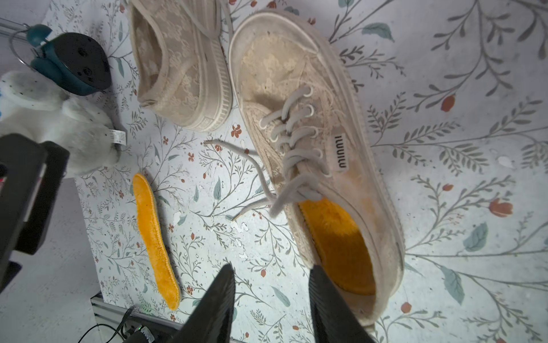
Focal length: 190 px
how about the shoe seen at [301, 111], up or down from the tool axis in the gripper cam? Answer: Up.
Would you say the fuzzy orange insole seen at [147, 216] is less than 520 mm from the gripper's fingertips? Answer: Yes.
Say whether the shoe seen at [301, 111] is left of the gripper. Answer: No.
